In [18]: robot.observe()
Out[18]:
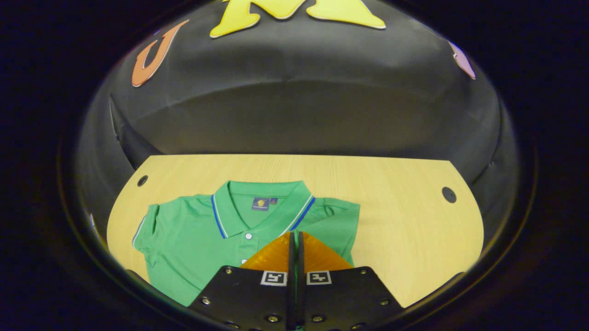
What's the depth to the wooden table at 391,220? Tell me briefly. Roughly 18.3 cm.
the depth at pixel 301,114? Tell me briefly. Around 27.7 cm.
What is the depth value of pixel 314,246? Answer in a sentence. That's 10.8 cm.
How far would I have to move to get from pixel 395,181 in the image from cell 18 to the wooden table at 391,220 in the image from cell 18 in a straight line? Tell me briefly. Looks like 10.7 cm.
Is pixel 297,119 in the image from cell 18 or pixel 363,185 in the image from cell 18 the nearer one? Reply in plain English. Pixel 363,185 in the image from cell 18, by the look of it.
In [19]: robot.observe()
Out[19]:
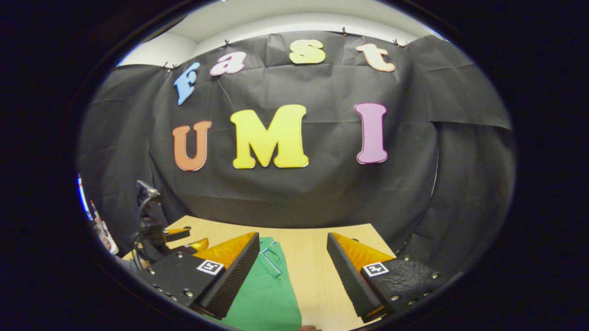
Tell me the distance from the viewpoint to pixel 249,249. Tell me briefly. About 11.0 cm.
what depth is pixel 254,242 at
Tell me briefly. 12.7 cm, roughly.
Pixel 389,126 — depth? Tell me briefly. Approximately 61.2 cm.
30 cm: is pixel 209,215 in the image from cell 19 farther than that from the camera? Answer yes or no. Yes.
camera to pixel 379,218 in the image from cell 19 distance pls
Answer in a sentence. I'd estimate 67.8 cm.
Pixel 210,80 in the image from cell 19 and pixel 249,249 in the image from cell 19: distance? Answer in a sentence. The distance is about 101.6 cm.
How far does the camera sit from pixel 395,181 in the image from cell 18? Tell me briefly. 25.0 cm or so.
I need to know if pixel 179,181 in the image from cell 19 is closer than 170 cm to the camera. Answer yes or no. Yes.
